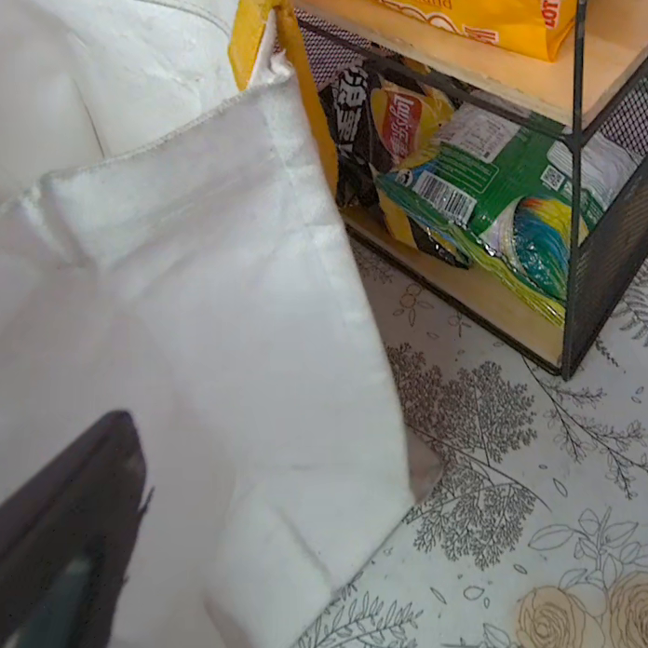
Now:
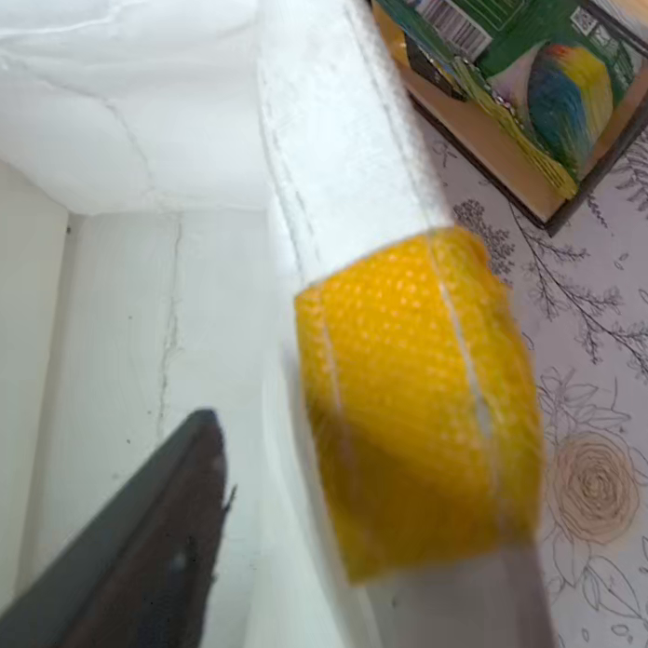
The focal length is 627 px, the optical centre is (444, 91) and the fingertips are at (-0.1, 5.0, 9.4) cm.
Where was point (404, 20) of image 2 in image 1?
[404, 199]
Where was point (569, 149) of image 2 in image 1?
[557, 283]
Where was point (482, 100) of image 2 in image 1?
[479, 257]
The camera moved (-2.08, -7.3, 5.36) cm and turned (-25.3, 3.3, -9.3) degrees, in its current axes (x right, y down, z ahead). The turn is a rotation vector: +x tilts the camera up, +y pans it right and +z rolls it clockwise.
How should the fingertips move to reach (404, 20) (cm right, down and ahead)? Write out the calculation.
Same point in image 1: (404, 199)
Lens distortion: small, but non-square pixels can throw off triangulation
Depth by eye ≈ 29.0 cm
Right of the camera ≈ -1.8 cm
Down from the camera ≈ -3.1 cm
From the fingertips = (right, down, depth) - fingertips = (-1.8, -3.1, 29.0) - (-0.1, 5.0, 9.4) = (-1.7, -8.1, 19.6) cm
Would closing now pinch that exact spot? no
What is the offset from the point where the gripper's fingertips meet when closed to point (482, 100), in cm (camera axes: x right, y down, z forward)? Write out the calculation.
Same point in image 1: (479, 257)
Lens distortion: small, but non-square pixels can throw off triangulation
Depth by eye ≈ 29.5 cm
Right of the camera = (x - centre x) * depth / focal length = (482 - 444) * 29.5 / 627 = 1.8 cm
Down from the camera = (y - centre y) * depth / focal length = (100 - 91) * 29.5 / 627 = 0.4 cm
From the fingertips = (right, down, depth) - fingertips = (1.8, 0.4, 29.5) - (-0.1, 5.0, 9.4) = (1.9, -4.6, 20.1) cm
Would closing now pinch that exact spot? no
